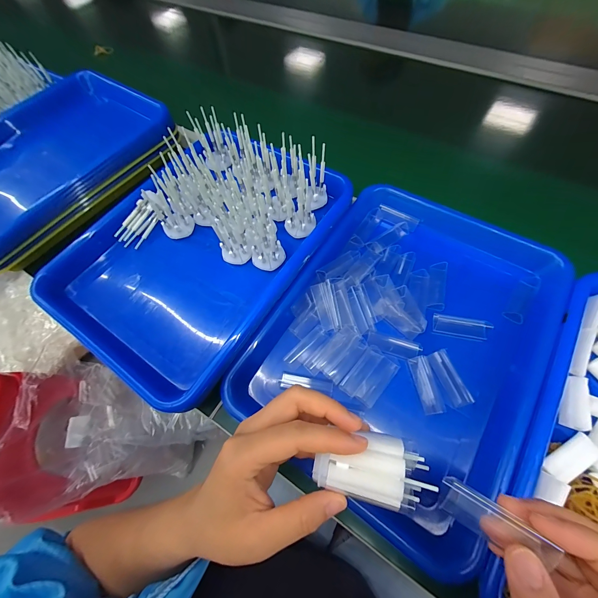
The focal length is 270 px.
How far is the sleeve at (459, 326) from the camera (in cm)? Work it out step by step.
Edges: (432, 320), (493, 329)
Real size ≈ 6.6 cm
Apparent size = √((493 − 432)² + (329 − 320)²) = 62 px
Depth = focal length × real size ÷ apparent size = 270 × 6.6 ÷ 62 = 28.7 cm
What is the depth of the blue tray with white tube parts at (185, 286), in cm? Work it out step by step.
Edges: (340, 173), (140, 397)
Real size ≈ 36.4 cm
Apparent size = √((340 − 140)² + (397 − 173)²) = 300 px
Depth = focal length × real size ÷ apparent size = 270 × 36.4 ÷ 300 = 32.8 cm
